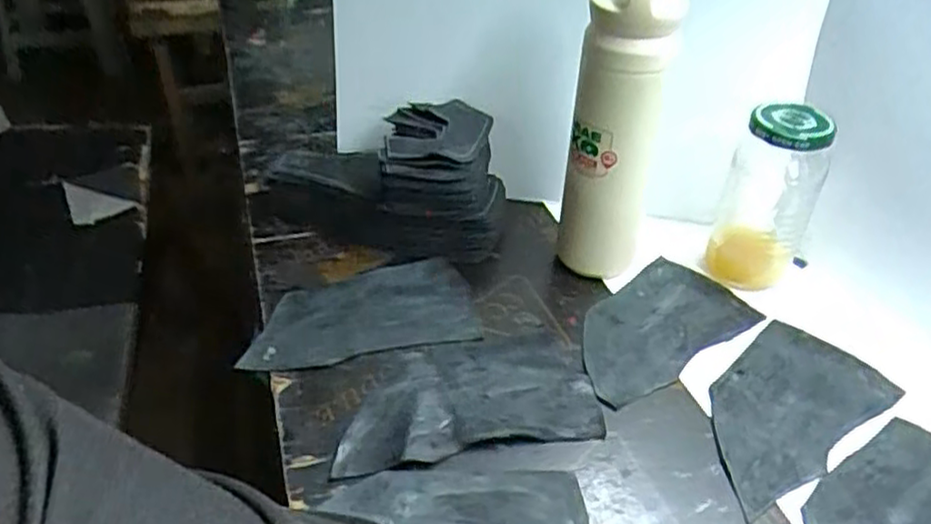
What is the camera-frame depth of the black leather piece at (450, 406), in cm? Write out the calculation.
Edges: (338, 442), (606, 429)
Actual size across the line of sight ≈ 17.9 cm
Size in the image = √((606 − 338)² + (442 − 429)²) = 268 px
Focal length ≈ 720 px
Depth = focal length × actual size / size in the image = 720 × 17.9 / 268 = 48.1 cm
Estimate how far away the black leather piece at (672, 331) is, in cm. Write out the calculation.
Edges: (596, 396), (738, 297)
Actual size across the line of sight ≈ 13.0 cm
Size in the image = √((738 − 596)² + (396 − 297)²) = 173 px
Depth = focal length × actual size / size in the image = 720 × 13.0 / 173 = 54.1 cm
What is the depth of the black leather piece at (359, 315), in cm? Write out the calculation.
Edges: (235, 365), (479, 321)
Actual size across the line of sight ≈ 19.0 cm
Size in the image = √((479 − 235)² + (365 − 321)²) = 248 px
Depth = focal length × actual size / size in the image = 720 × 19.0 / 248 = 55.2 cm
